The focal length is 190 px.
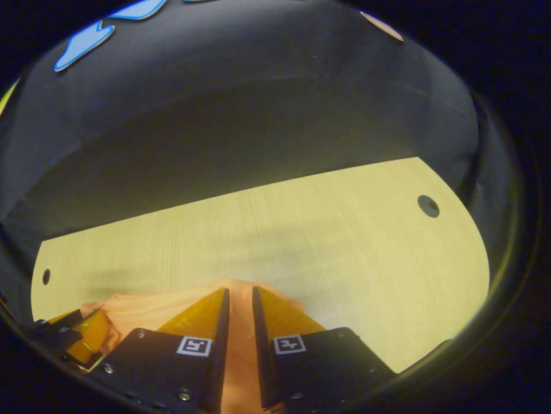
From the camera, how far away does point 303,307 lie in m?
0.22

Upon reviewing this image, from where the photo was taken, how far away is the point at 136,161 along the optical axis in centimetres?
23.2

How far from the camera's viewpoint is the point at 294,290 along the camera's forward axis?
23.8cm

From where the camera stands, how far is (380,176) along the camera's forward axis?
398 millimetres

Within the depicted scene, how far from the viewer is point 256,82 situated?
0.651 feet

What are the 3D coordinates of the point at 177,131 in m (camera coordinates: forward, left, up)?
(0.221, 0.138, 0.129)

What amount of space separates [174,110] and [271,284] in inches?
12.30

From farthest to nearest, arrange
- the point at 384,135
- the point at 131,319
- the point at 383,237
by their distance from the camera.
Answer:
the point at 384,135, the point at 383,237, the point at 131,319

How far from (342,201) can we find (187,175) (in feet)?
0.98

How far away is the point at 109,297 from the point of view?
0.20 meters

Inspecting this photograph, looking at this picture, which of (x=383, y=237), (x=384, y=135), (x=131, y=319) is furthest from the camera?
(x=384, y=135)

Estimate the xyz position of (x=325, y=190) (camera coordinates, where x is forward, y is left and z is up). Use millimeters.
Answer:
(376, -105, 39)

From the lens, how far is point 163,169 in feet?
0.86

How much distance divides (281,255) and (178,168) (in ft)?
0.78

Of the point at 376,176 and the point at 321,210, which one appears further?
the point at 376,176

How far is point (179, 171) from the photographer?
0.923 ft

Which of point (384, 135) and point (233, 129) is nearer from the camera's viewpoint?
point (233, 129)

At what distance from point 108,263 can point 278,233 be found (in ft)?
1.20

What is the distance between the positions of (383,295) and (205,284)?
0.908 ft

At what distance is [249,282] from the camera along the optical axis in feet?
0.82

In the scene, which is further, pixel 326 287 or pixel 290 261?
pixel 290 261

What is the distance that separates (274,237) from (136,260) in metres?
0.27

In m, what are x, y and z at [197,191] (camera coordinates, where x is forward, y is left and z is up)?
(0.337, 0.153, 0.035)
